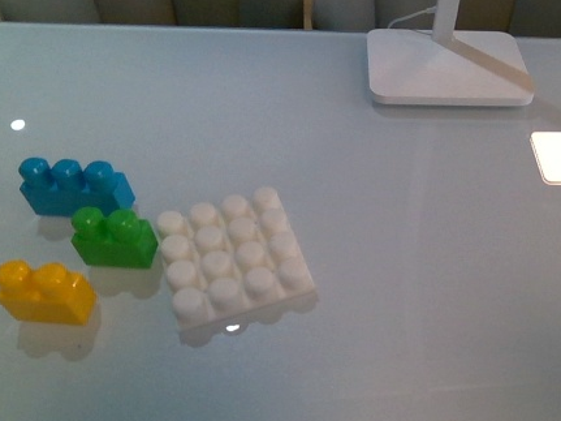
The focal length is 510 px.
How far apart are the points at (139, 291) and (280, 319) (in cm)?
14.3
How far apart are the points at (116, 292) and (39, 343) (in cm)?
7.9
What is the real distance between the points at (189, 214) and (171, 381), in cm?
17.0
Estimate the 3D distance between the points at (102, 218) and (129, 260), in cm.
4.7
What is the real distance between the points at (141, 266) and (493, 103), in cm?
48.4
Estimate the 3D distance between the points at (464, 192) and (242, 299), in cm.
44.4
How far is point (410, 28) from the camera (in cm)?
75.2
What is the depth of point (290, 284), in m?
0.469
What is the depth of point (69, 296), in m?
0.433
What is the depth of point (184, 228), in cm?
50.6
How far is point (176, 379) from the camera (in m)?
0.431
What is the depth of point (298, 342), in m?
0.459
